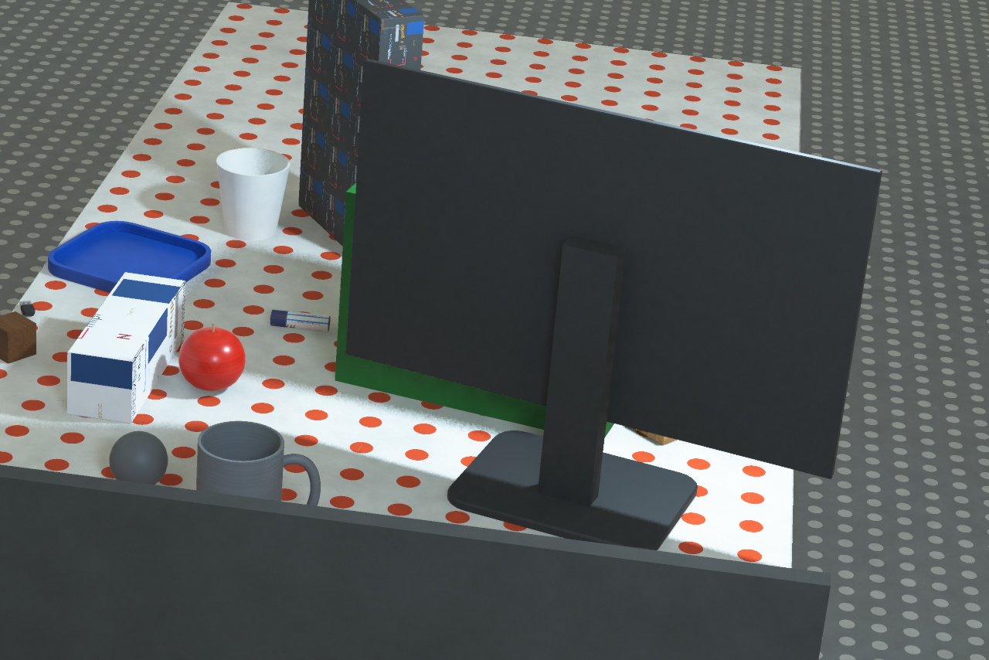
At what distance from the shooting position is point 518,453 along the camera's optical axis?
2533mm

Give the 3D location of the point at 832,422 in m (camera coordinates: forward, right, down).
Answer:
(2.339, 0.318, 0.087)

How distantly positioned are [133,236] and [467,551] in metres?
1.047

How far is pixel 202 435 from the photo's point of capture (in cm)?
229.7

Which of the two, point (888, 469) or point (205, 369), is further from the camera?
point (888, 469)

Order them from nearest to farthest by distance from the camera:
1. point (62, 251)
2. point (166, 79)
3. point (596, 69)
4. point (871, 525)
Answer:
point (62, 251) < point (596, 69) < point (871, 525) < point (166, 79)

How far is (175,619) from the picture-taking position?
2093mm

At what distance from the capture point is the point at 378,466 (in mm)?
2505

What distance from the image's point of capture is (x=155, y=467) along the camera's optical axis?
94.43 inches

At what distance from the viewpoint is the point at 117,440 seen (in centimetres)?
241.4

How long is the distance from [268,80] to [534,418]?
1036 mm

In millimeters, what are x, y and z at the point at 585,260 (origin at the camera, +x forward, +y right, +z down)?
(2342, 86, -66)

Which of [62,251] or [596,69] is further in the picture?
[596,69]

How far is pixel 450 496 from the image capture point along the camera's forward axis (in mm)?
2445

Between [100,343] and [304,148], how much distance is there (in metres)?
0.578

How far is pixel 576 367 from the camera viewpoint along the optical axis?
2.390 m

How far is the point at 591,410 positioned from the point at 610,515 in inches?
4.34
